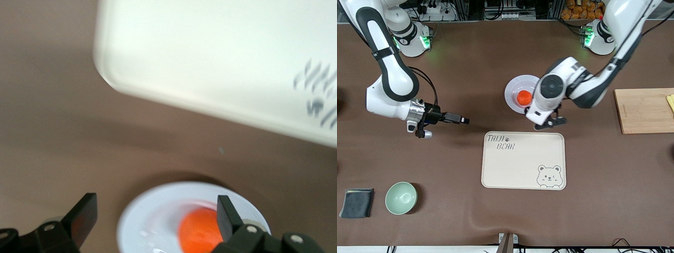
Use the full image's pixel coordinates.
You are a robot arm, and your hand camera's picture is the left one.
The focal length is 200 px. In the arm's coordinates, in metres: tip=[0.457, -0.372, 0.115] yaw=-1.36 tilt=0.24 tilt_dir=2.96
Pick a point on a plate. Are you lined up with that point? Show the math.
Plate: at (142, 226)
Going straight down, the gripper lands at: (170, 146)
Offset right in the image ~ -0.043 m
Offset up in the image ~ -0.127 m
Image right, in the arm's axes = (cos(yaw), sin(yaw)) = (cos(-1.36), sin(-1.36)) = (0.209, -0.978)
Image up, in the arm's axes = (-sin(yaw), cos(yaw)) = (0.978, 0.209)
Move = offset right * image right + offset up * image up = -0.043 * (0.209, -0.978) + (-0.127) * (0.978, 0.209) = (-0.133, 0.016) m
New position = tip + move = (0.457, -0.372) + (-0.133, 0.016) = (0.324, -0.356) m
Distance to move = sqrt((-0.133)**2 + 0.016**2) = 0.134 m
Lined up (within 0.02 m)? 0.134 >= 0.02, so no
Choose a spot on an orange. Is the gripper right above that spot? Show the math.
Orange: at (197, 232)
Going straight down, the gripper lands at: (170, 146)
Offset right in the image ~ 0.038 m
Offset up in the image ~ -0.106 m
Image right, in the arm's axes = (cos(yaw), sin(yaw)) = (cos(-1.36), sin(-1.36)) = (0.209, -0.978)
Image up, in the arm's axes = (-sin(yaw), cos(yaw)) = (0.978, 0.209)
Move = offset right * image right + offset up * image up = 0.038 * (0.209, -0.978) + (-0.106) * (0.978, 0.209) = (-0.096, -0.059) m
New position = tip + move = (0.457, -0.372) + (-0.096, -0.059) = (0.361, -0.431) m
Distance to move = sqrt((-0.096)**2 + (-0.059)**2) = 0.113 m
Lined up (within 0.02 m)? 0.113 >= 0.02, so no
